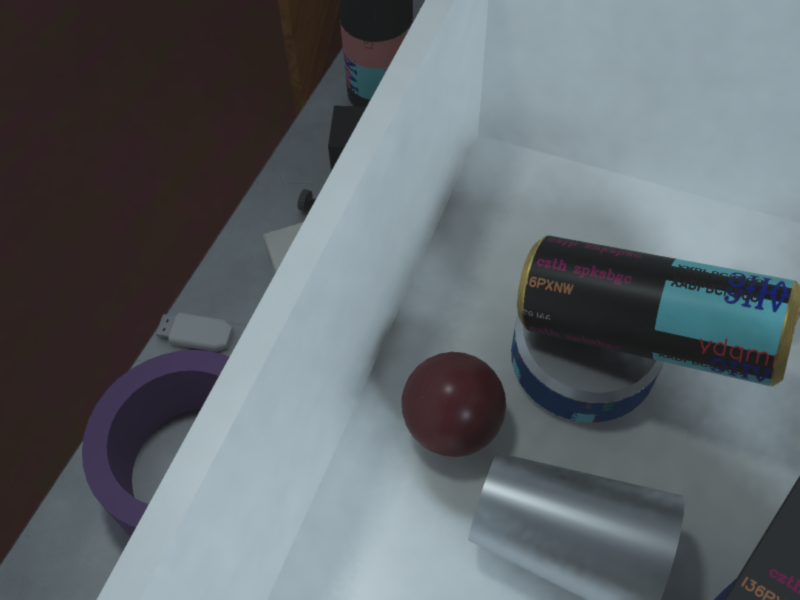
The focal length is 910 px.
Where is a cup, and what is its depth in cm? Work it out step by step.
Position in the image: (579, 528)
Edge pixels: (476, 510), (674, 556)
Apparent span = √((674 − 476)² + (556 − 510)²) = 203 px
True span ≈ 9.2 cm
Depth = focal length × true span / apparent span = 910 × 9.2 / 203 = 41.2 cm
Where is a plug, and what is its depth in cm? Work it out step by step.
Position in the image: (195, 331)
Edge pixels: (159, 325), (230, 337)
Apparent span = √((230 − 159)² + (337 − 325)²) = 72 px
True span ≈ 4.5 cm
Depth = focal length × true span / apparent span = 910 × 4.5 / 72 = 56.9 cm
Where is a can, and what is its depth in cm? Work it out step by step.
Position in the image: (660, 308)
Edge pixels: (645, 357), (667, 257)
Apparent span = √((667 − 645)² + (357 − 257)²) = 102 px
True span ≈ 5.2 cm
Depth = focal length × true span / apparent span = 910 × 5.2 / 102 = 46.4 cm
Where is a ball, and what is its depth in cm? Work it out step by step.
Position in the image: (453, 404)
Edge pixels: (416, 367), (490, 441)
Apparent span = √((490 − 416)² + (441 − 367)²) = 105 px
True span ≈ 5.5 cm
Depth = focal length × true span / apparent span = 910 × 5.5 / 105 = 47.7 cm
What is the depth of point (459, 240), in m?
0.585
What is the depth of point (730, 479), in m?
0.497
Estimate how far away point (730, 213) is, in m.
0.592
